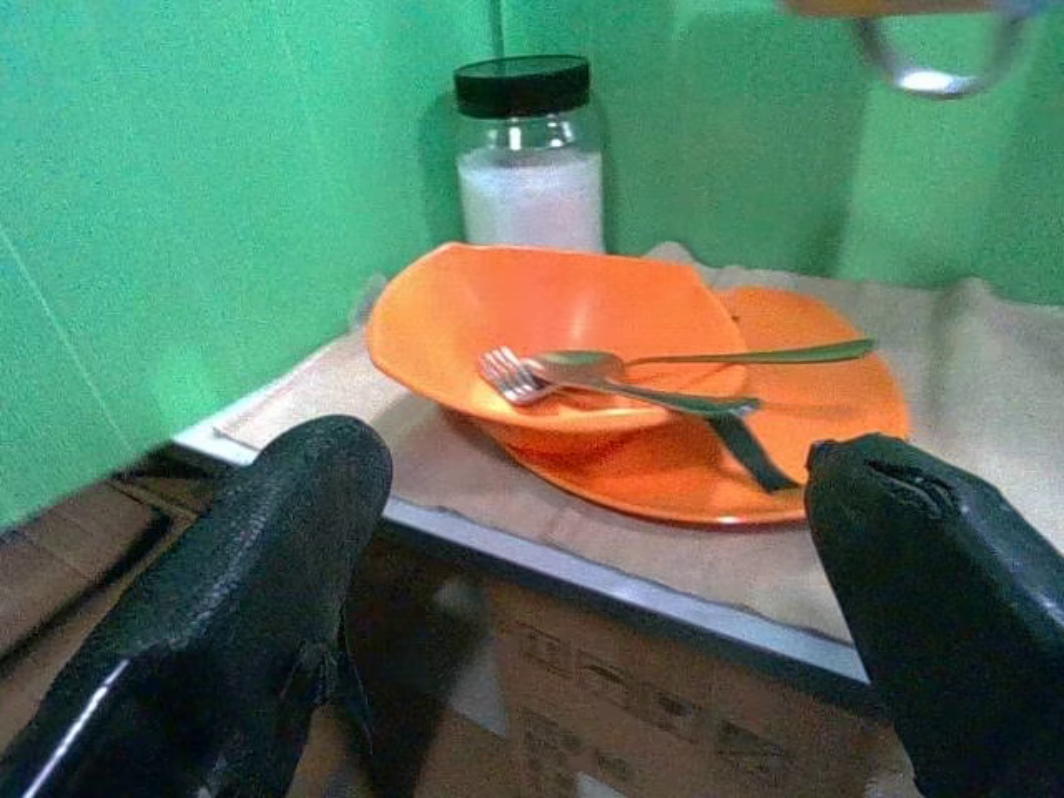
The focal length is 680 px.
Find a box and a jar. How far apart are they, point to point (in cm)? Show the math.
Box: pixel (625, 714), depth ≈ 54.3 cm
Jar: pixel (529, 153), depth ≈ 45.2 cm
Gap across the image ≈ 42.3 cm
Depth gap = 54.3 − 45.2 = 9.1 cm
Distance = √(gap across the image² + depth gap²) = √(42.3² + 9.1²) = 43.3 cm
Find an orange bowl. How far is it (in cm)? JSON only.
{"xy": [463, 300], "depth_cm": 38.2}
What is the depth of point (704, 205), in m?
0.507
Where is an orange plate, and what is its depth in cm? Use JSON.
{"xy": [670, 472], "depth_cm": 31.6}
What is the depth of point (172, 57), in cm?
34.1
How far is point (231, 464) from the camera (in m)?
0.366
